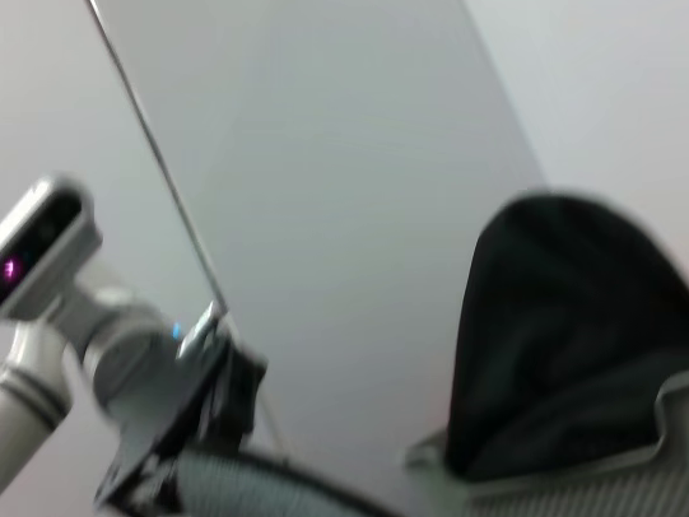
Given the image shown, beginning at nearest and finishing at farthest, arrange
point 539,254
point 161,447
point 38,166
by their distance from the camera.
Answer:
point 161,447 < point 539,254 < point 38,166

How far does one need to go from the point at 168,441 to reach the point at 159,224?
0.399 meters

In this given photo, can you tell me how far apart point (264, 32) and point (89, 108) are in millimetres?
200

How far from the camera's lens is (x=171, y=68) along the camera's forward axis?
80.3 centimetres

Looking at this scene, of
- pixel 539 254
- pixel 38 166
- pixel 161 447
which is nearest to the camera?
pixel 161 447

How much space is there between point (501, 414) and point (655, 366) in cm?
11.4

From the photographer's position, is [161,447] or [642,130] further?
[642,130]

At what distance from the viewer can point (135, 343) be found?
46.5 cm

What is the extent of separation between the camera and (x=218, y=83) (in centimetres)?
81.0

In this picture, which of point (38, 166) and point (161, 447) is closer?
point (161, 447)

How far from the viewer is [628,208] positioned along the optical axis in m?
0.834

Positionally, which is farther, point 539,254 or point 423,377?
point 423,377

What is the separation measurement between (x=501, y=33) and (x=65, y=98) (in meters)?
0.475

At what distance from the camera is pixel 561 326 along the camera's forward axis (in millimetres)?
558

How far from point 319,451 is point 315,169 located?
0.291 meters

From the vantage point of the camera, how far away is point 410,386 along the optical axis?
31.49 inches

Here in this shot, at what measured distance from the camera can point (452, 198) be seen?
0.851 metres

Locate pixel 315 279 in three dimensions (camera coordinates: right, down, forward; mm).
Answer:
(-31, 22, 801)

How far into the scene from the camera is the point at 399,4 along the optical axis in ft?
2.835

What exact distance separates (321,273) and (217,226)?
0.119 m

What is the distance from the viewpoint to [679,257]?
31.59 inches

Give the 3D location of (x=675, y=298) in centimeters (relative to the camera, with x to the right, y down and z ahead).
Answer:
(23.8, 2.9, 56.5)

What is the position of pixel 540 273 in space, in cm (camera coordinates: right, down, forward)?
(14.3, 1.1, 56.8)
